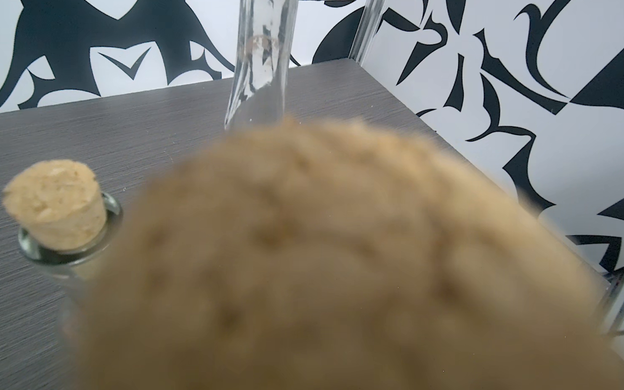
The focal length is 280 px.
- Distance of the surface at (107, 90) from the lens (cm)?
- 49.7 centimetres
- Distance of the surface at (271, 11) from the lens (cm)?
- 13.2 centimetres
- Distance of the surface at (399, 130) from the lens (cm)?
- 64.9 centimetres
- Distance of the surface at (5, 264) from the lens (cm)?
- 28.5 centimetres
